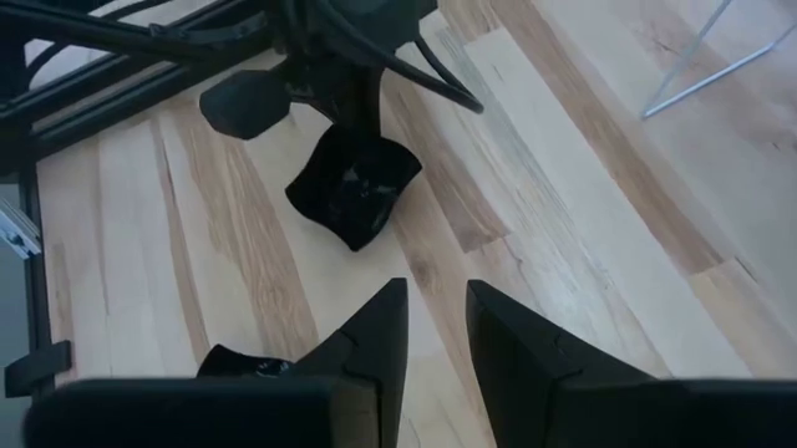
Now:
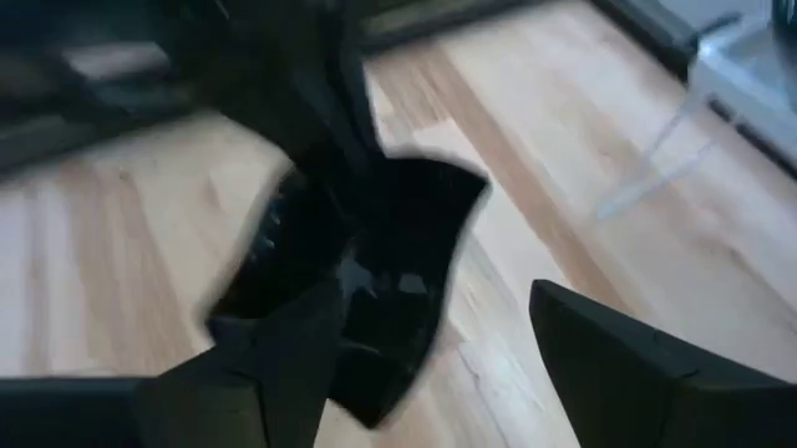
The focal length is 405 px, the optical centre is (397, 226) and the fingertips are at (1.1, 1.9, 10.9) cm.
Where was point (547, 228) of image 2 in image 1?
[593, 128]
